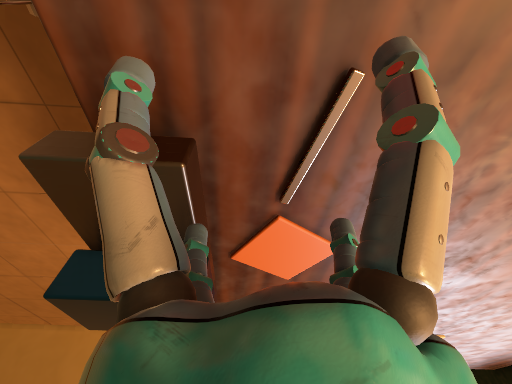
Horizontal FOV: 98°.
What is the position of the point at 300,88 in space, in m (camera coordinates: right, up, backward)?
(0.039, 0.091, -0.195)

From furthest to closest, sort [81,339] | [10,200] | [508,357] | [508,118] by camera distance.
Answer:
[81,339]
[10,200]
[508,357]
[508,118]

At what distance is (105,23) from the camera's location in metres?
0.166

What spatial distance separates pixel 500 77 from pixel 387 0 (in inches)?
4.93

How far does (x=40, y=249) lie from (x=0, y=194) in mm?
612

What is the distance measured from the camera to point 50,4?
15.9 centimetres

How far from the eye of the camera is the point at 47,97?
951 mm

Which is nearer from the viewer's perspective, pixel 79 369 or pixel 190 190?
pixel 190 190

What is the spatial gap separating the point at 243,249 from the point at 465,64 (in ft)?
1.059

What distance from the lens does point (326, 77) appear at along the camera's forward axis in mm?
189

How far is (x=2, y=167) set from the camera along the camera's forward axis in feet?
3.958

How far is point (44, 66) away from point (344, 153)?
1210 mm

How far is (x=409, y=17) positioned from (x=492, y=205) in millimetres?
277

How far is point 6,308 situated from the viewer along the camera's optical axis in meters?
2.593

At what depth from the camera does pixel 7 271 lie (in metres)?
1.992

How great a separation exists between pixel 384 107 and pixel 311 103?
146 mm

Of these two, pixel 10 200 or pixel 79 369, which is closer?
pixel 10 200

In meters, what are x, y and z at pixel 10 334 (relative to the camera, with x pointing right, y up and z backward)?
(-3.175, -1.843, -2.860)

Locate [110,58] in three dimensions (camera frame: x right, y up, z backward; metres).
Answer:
(-0.119, 0.110, -0.182)

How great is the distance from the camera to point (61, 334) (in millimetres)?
2891

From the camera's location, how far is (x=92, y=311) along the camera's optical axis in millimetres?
230

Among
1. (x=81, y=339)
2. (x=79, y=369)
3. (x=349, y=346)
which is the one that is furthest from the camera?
(x=81, y=339)

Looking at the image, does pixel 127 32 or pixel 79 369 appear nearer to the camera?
pixel 127 32
